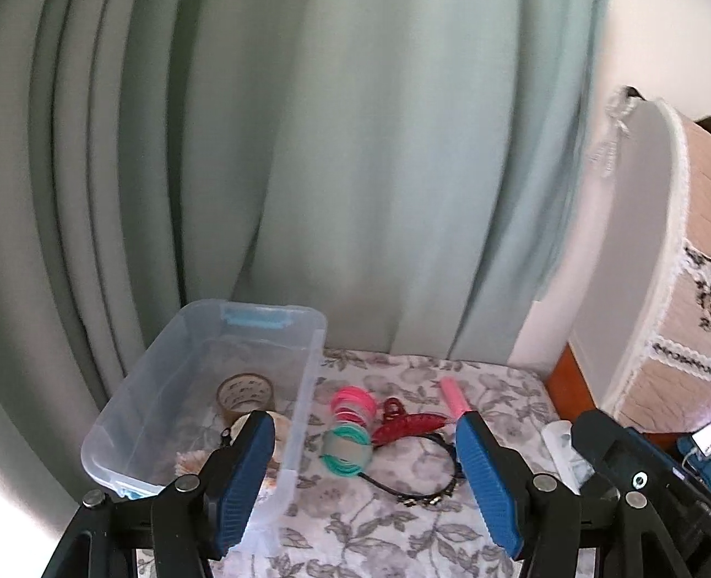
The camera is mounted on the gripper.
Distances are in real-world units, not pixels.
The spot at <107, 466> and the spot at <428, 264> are 0.48 m apart.
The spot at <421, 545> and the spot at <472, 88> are 0.57 m apart.
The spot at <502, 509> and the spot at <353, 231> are 0.46 m apart.
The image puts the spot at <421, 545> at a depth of 0.30 m.
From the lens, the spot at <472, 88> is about 0.37 m away.
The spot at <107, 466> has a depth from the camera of 0.22 m.
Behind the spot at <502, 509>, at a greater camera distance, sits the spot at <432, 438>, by 0.39 m.
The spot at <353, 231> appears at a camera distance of 0.50 m.
